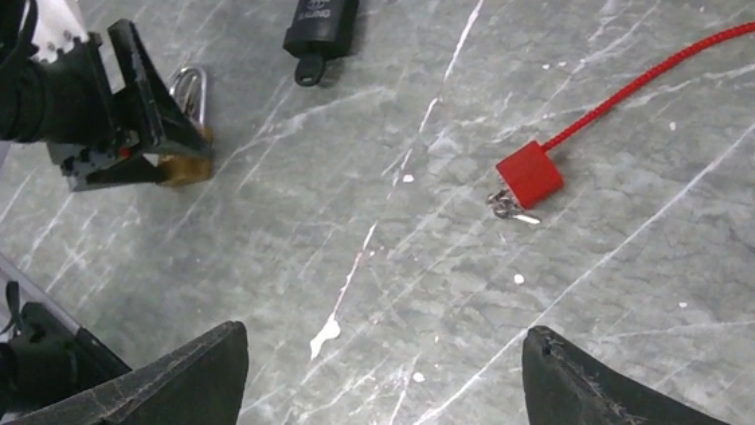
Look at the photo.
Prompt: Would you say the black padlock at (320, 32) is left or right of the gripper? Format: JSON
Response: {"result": "left"}

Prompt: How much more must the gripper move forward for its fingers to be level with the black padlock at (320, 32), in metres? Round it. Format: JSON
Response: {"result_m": 0.35}

